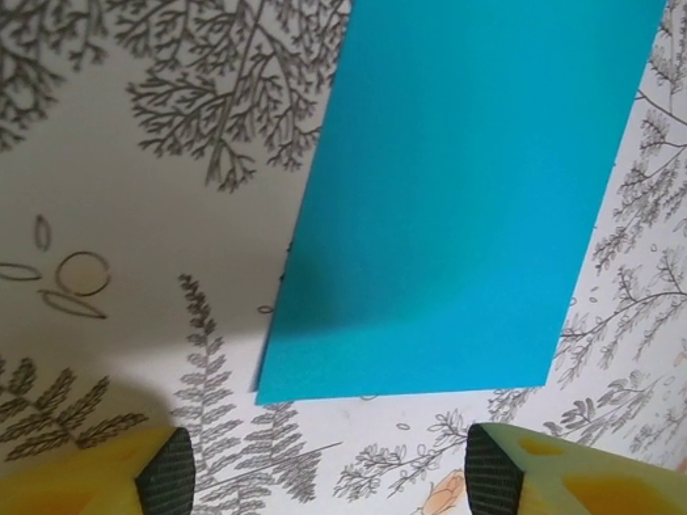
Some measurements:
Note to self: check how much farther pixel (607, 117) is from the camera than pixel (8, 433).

It's 6.9 cm deeper.

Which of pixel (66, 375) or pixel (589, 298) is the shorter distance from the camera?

Should be pixel (66, 375).

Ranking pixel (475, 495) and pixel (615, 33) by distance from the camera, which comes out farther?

It would be pixel (615, 33).

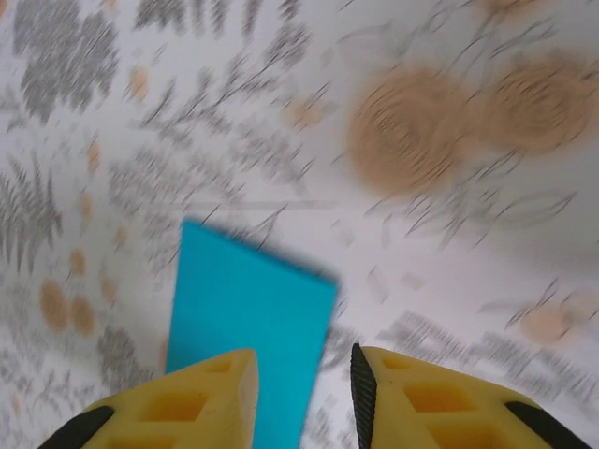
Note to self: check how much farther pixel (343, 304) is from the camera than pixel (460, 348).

It's 2.2 cm deeper.

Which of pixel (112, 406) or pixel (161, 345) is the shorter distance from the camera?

Should be pixel (112, 406).

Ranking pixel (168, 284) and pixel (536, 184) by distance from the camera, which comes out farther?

It would be pixel (168, 284).

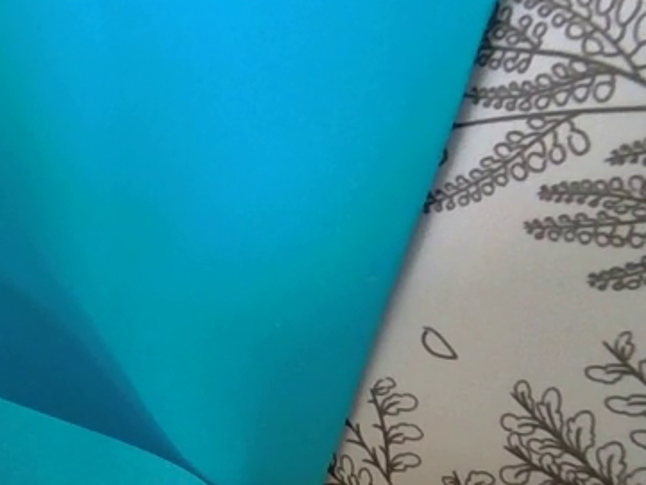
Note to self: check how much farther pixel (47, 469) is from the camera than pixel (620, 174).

It's 3.4 cm deeper.

